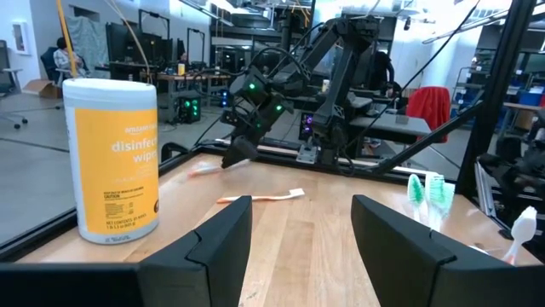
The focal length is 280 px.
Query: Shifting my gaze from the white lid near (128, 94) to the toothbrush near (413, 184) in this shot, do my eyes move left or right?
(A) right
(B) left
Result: (A)
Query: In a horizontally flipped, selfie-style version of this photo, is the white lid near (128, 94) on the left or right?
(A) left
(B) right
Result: (B)
